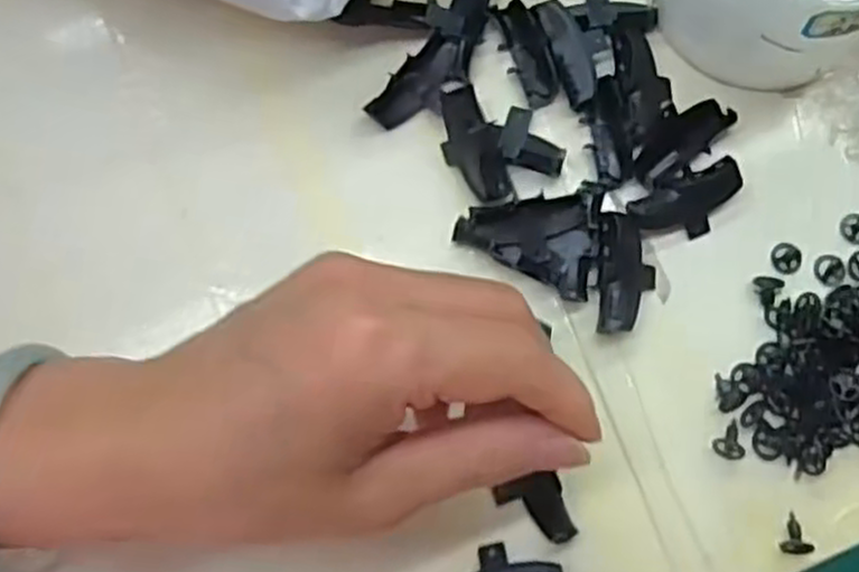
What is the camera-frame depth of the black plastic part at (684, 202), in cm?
30.1
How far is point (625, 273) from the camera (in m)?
0.286
